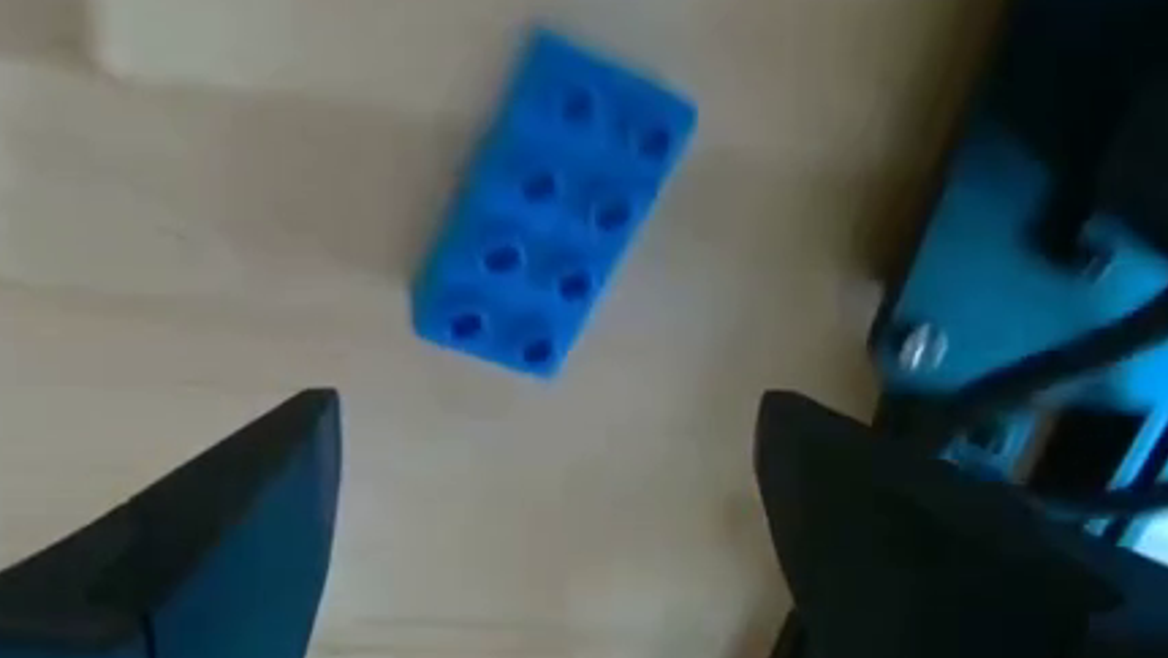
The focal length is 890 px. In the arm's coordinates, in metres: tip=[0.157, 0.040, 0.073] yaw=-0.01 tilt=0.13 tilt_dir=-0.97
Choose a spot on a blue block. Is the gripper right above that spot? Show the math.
Blue block: pixel (552, 202)
Going straight down, the gripper lands at: (504, 183)
Gap right in the picture ≈ 0.010 m
Gap up in the picture ≈ -0.004 m
Picture right, in the arm's axes = (cos(yaw), sin(yaw)) = (cos(-0.01), sin(-0.01)) = (1.000, -0.010)
Picture up, in the arm's axes = (-sin(yaw), cos(yaw)) = (0.010, 1.000)
Move = gap right × picture right + gap up × picture up = 0.010 × (1.000, -0.010) + (-0.004) × (0.010, 1.000) = (0.010, -0.004) m
Target = tip + move = (0.157, 0.040) + (0.010, -0.004) = (0.167, 0.036) m
Distance to move = √(0.010² + (-0.004)²) = 0.011 m
Lined up (within 0.02 m)? 0.011 < 0.02, so yes
